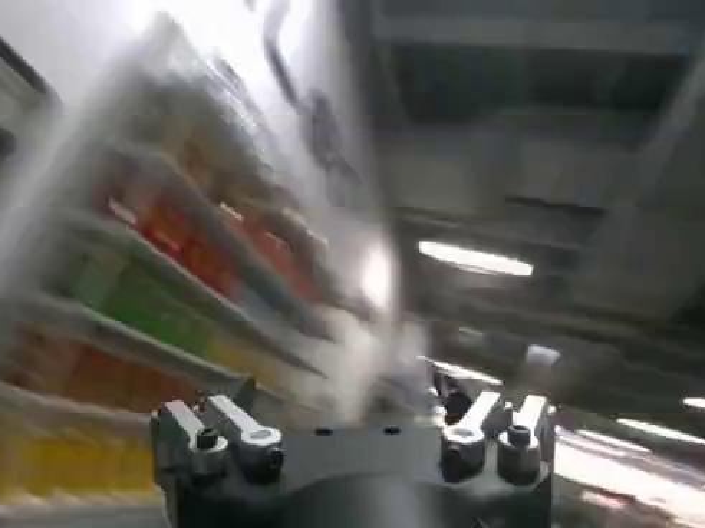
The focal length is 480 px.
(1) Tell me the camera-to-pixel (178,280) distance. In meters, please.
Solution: Pixel (178,280) sits about 2.07 meters away.
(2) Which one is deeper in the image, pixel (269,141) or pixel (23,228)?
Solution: pixel (269,141)
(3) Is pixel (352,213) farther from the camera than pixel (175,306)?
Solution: Yes.
